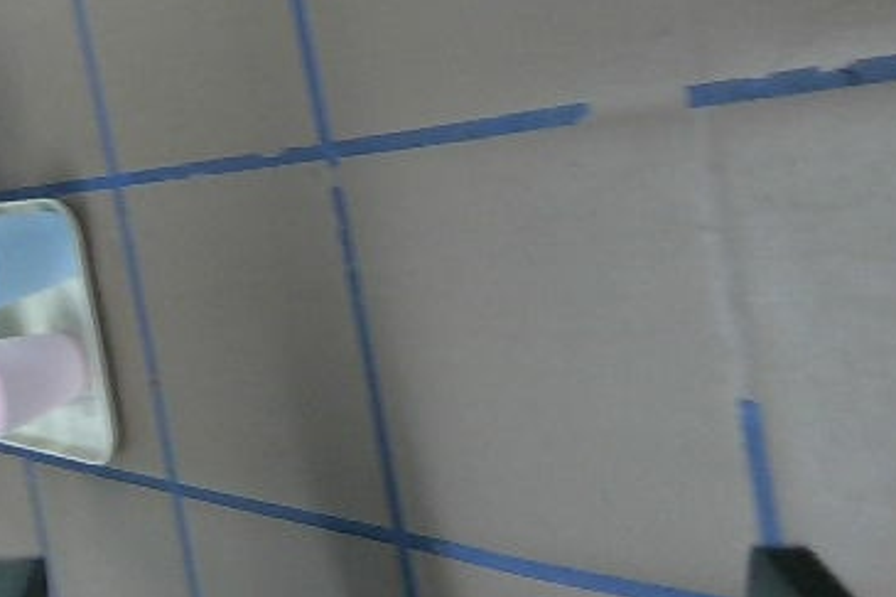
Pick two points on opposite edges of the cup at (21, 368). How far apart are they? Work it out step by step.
True span ≈ 6.5 cm
Edge pixels: (16, 338), (30, 421)
Span in the image = √((30 − 16)² + (421 − 338)²) = 84 px
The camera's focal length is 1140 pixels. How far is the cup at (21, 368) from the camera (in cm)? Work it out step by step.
Depth = focal length × true span / span in the image = 1140 × 6.5 / 84 = 88.2 cm
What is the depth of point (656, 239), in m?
0.528
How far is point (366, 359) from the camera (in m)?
0.687
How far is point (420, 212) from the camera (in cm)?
63.4
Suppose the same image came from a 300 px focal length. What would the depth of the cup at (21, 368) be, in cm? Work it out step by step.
Depth = focal length × true span / span in the image = 300 × 6.5 / 84 = 23.2 cm
